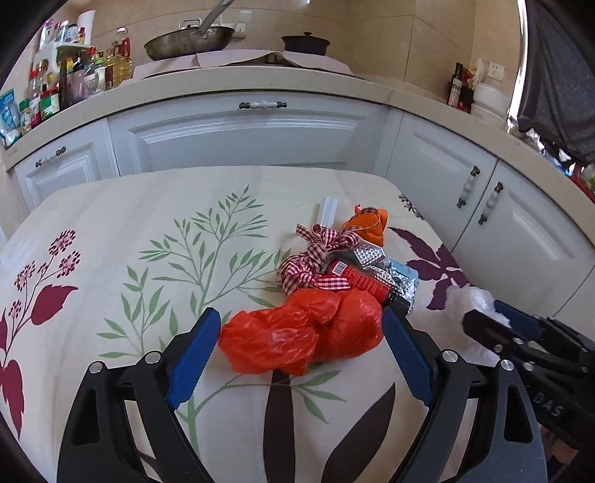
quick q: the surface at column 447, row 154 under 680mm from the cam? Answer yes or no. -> yes
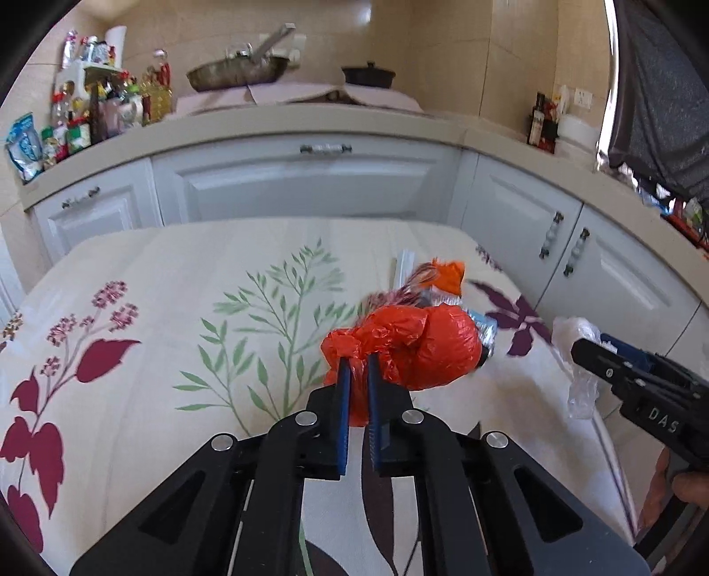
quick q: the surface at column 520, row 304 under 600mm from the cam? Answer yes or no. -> yes
